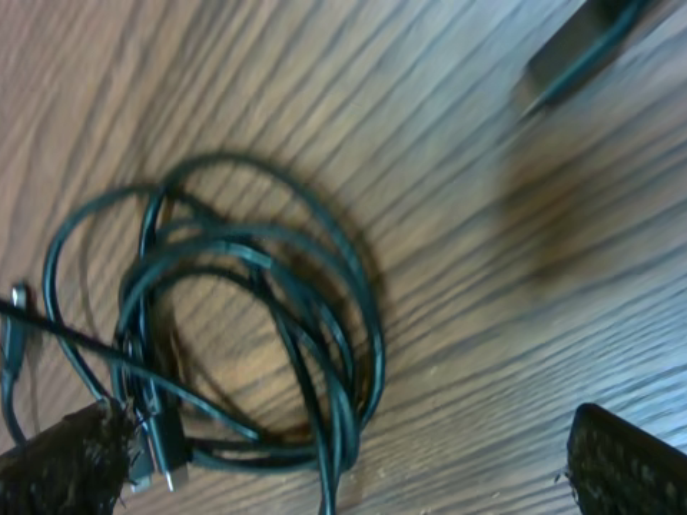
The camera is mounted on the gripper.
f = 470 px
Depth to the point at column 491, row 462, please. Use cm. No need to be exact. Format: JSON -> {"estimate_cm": 15}
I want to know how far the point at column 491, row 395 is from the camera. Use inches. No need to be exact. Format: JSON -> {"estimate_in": 6}
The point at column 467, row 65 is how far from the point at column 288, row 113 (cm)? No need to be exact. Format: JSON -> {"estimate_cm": 6}
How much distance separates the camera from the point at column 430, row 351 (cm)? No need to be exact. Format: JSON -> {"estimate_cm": 15}
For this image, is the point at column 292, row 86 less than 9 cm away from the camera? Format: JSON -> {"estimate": false}
